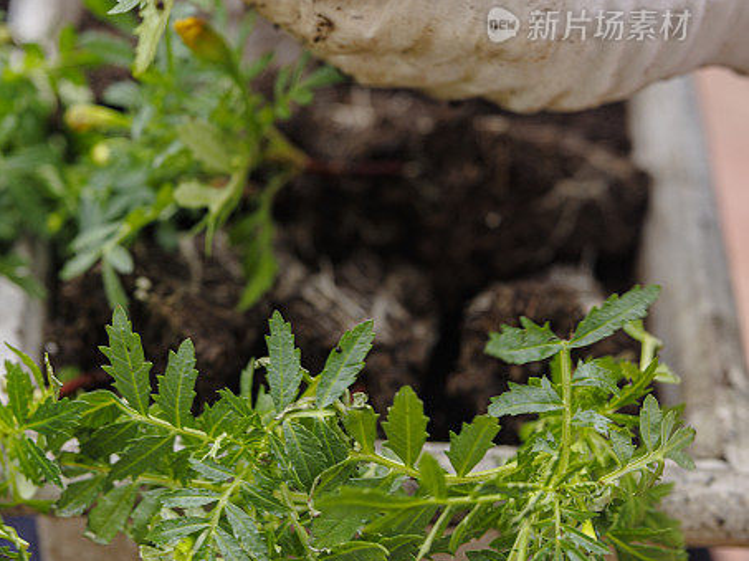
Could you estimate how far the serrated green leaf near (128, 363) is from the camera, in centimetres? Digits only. 51.6
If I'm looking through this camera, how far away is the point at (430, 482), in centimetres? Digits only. 51.1
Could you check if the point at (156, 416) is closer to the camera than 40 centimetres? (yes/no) No
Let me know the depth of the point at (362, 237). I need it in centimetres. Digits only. 69.7
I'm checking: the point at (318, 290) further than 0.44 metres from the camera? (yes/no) Yes
